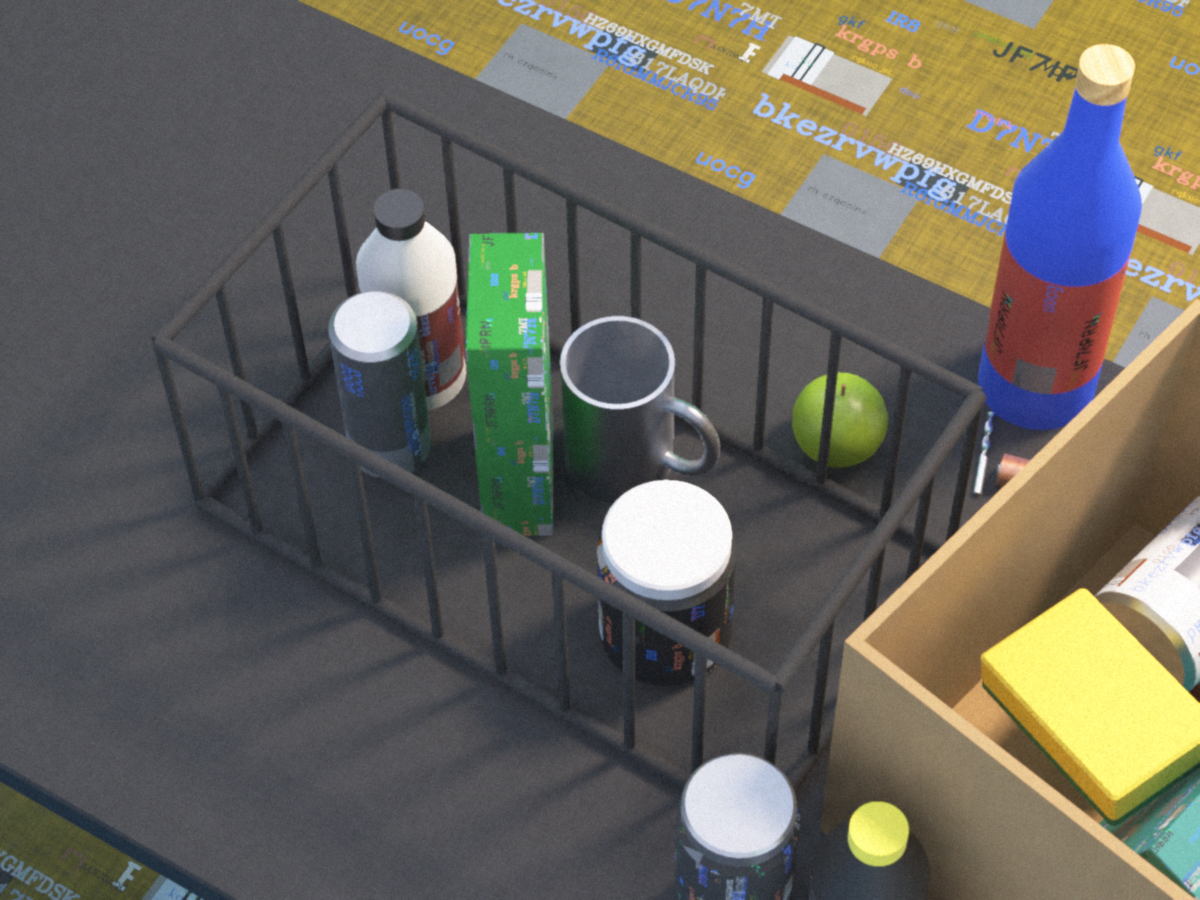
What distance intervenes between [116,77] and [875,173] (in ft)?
3.417

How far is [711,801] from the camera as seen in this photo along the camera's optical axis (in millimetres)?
1327

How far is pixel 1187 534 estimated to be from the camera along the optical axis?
1.432 m

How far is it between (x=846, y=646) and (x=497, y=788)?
0.946 feet

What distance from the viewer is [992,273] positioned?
2554mm

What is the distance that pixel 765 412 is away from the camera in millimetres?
1569

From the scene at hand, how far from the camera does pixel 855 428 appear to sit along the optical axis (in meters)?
1.566

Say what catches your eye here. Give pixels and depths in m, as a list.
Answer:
- sponge (1096, 705): 1.334 m

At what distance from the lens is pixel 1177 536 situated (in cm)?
143.4

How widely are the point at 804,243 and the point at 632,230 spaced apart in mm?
245

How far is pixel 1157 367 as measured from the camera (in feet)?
4.590

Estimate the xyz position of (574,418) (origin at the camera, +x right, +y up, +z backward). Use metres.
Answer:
(-0.016, 0.019, -1.538)

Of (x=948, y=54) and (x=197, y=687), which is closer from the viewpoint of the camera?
(x=197, y=687)

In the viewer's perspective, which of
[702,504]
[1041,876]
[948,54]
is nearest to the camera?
[1041,876]

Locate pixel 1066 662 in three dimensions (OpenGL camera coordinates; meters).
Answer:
(0.250, -0.114, -1.352)

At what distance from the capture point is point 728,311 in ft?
5.506

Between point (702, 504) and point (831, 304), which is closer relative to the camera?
point (702, 504)

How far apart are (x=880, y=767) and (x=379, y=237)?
448mm
